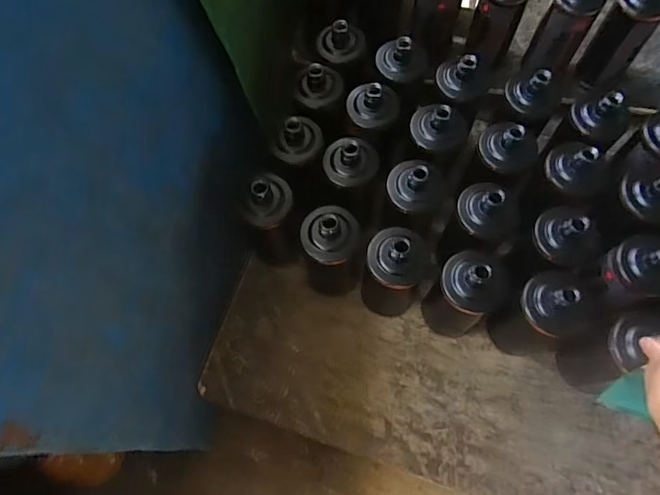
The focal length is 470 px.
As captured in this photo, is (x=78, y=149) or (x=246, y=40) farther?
(x=246, y=40)

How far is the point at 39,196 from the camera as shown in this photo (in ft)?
1.32

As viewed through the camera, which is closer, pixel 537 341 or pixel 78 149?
pixel 78 149

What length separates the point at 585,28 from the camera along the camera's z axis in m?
0.77

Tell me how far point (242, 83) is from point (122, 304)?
355 millimetres

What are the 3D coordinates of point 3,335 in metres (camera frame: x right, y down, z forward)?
(-0.269, 0.073, 0.388)

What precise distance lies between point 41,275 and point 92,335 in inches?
3.90

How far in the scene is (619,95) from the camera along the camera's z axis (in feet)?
2.08

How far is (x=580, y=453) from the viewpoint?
2.250 feet

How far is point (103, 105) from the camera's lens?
1.491 feet

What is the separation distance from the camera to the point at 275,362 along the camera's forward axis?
72.2 cm

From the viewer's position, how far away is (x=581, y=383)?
0.69m

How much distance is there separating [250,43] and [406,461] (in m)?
0.66

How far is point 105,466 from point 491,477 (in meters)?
0.57

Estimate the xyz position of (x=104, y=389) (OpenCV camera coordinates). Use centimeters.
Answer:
(-24.9, 15.6, 52.0)

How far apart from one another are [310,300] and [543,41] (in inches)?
23.59

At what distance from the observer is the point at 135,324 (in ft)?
1.83

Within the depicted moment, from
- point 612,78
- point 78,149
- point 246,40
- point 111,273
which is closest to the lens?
point 78,149

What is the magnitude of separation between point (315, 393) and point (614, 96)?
23.36 inches

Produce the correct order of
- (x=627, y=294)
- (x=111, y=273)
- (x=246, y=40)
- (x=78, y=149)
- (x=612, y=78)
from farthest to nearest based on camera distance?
(x=612, y=78)
(x=246, y=40)
(x=627, y=294)
(x=111, y=273)
(x=78, y=149)

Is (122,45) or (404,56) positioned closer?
(122,45)

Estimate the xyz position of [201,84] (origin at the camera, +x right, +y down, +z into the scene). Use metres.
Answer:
(-0.162, -0.206, 0.596)

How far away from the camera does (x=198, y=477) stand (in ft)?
2.55
